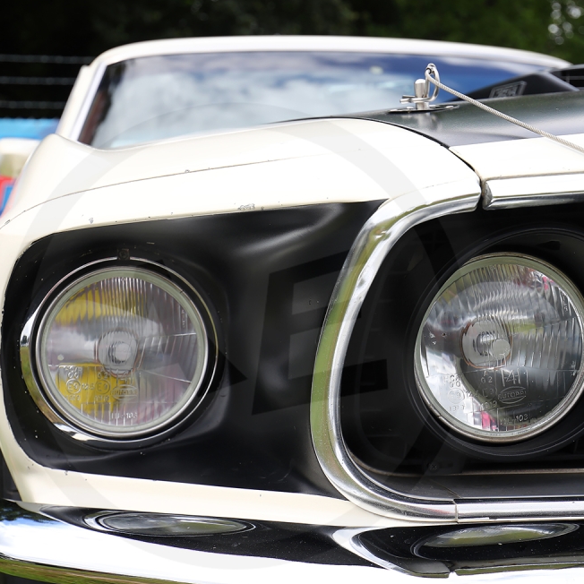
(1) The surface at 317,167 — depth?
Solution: Its depth is about 75.4 centimetres.
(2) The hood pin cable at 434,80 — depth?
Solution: Its depth is about 85.8 centimetres.
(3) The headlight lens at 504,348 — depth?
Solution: Its depth is about 78.1 centimetres.
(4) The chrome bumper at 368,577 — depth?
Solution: Its depth is about 69.5 centimetres.
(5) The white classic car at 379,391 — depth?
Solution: Its depth is about 79.5 centimetres.
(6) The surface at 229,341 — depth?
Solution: Its depth is about 78.5 centimetres.
